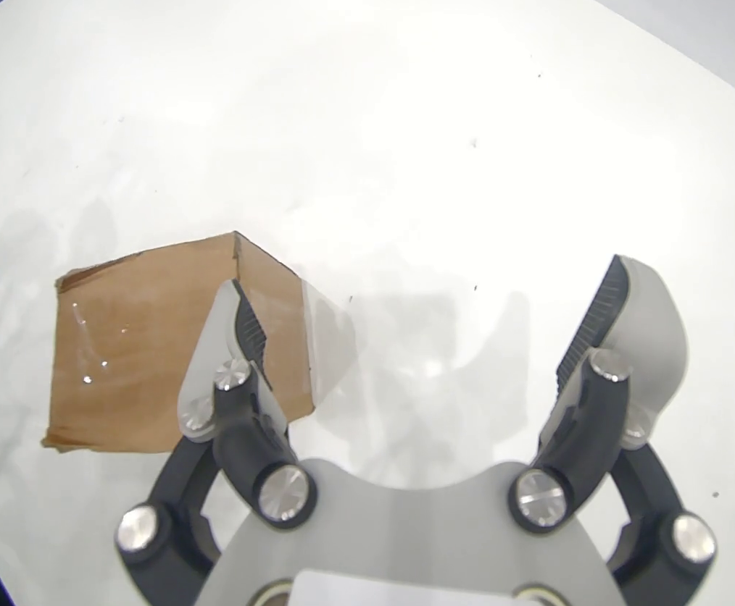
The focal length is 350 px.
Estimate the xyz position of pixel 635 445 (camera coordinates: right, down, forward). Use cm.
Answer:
(5.9, 3.2, 7.2)

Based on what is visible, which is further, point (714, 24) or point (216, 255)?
point (714, 24)

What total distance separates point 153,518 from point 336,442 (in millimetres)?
142

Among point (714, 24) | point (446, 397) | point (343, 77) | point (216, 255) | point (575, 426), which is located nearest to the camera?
point (575, 426)

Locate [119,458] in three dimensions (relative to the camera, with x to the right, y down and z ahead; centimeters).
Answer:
(-14.7, 9.3, 22.6)

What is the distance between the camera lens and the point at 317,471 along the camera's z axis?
2.59 inches

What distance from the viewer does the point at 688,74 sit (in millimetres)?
220

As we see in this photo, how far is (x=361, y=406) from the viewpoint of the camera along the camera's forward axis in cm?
21.1

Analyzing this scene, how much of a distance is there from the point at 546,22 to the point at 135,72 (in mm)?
355

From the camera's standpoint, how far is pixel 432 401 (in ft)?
0.68

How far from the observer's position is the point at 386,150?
241mm

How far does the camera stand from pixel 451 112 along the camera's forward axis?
0.790 feet

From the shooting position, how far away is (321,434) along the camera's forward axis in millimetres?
212

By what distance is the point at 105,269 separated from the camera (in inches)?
6.02

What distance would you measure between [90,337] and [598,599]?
180 mm

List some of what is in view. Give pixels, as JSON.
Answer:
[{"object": "carton", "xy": [144, 358]}]

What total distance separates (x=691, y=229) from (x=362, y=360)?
23.1cm

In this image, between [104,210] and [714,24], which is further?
[714,24]
